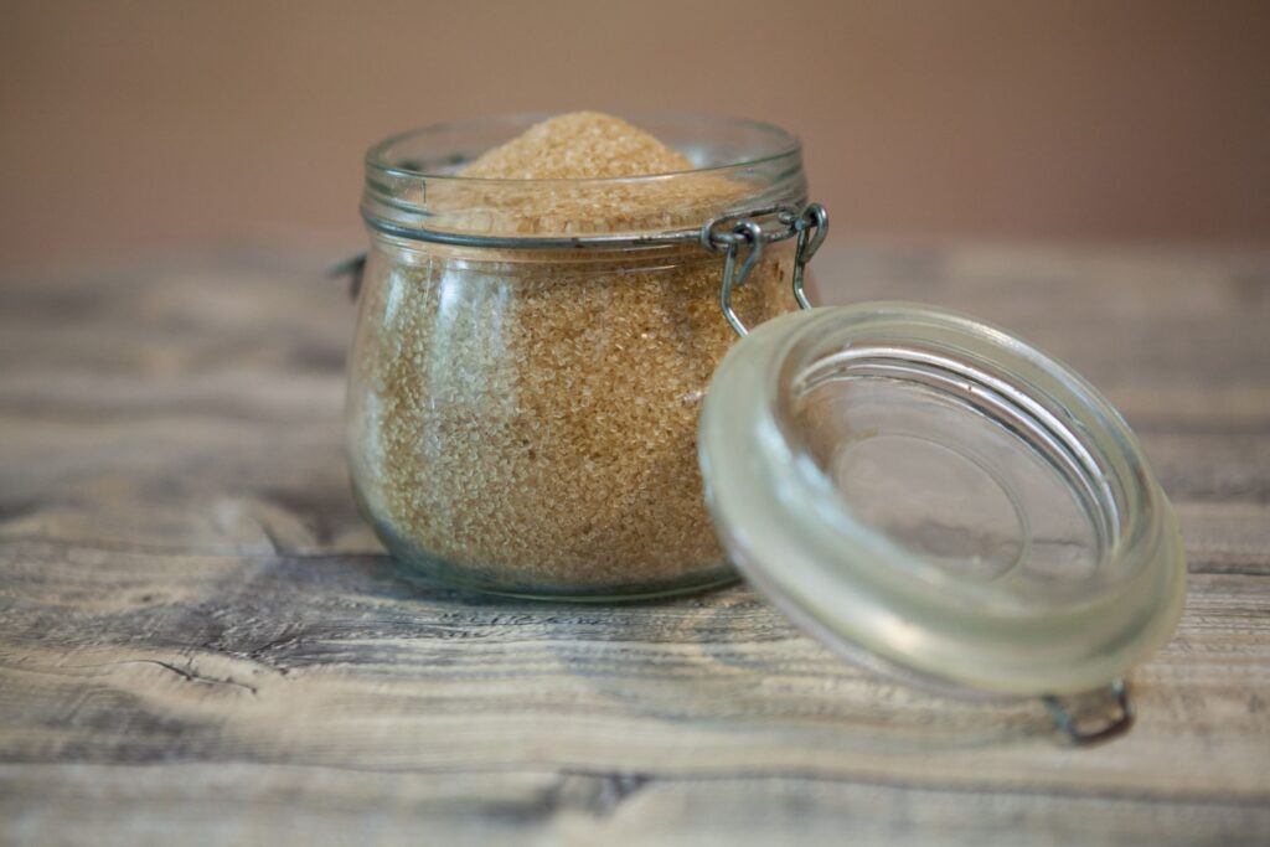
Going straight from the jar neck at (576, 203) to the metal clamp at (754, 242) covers 0.038 m.
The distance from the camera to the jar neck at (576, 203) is 0.373 m.
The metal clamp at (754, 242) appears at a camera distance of 0.372 m.
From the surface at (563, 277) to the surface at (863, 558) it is 0.093 m.
